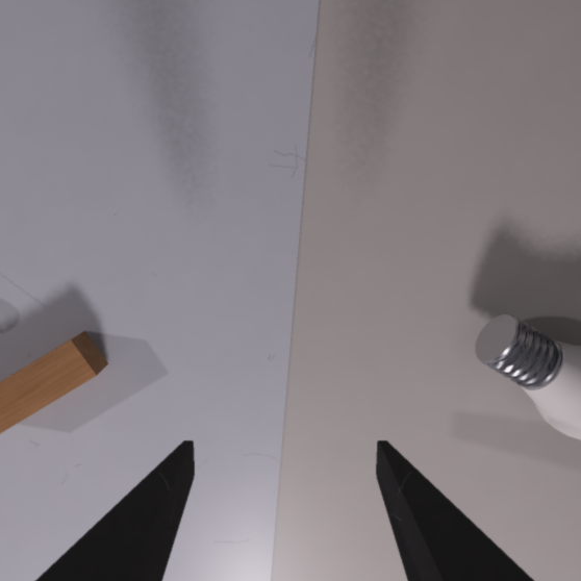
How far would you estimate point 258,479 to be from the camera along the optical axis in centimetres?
21.8

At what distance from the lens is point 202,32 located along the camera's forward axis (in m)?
0.184

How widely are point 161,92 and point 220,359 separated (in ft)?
0.400

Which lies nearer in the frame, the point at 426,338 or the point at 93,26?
the point at 93,26

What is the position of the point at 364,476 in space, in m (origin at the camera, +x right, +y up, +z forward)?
(0.038, -0.096, 0.223)

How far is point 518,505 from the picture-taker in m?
0.234

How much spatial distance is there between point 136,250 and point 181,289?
2.6cm

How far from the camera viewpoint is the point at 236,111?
0.190 metres

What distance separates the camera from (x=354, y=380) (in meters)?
0.215

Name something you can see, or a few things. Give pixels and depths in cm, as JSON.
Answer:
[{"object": "bulb", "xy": [536, 369], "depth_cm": 18.6}, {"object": "block", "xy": [48, 379], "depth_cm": 18.4}]

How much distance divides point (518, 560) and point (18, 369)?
27.9 cm

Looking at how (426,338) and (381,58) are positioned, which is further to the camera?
(426,338)

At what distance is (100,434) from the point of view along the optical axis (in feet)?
0.678

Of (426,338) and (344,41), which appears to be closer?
(344,41)

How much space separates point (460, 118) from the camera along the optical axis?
7.85 inches

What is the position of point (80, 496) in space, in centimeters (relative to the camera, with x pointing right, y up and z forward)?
(-10.2, -10.0, 21.1)

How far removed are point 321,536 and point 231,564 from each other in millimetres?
48

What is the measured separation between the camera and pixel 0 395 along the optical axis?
184 mm
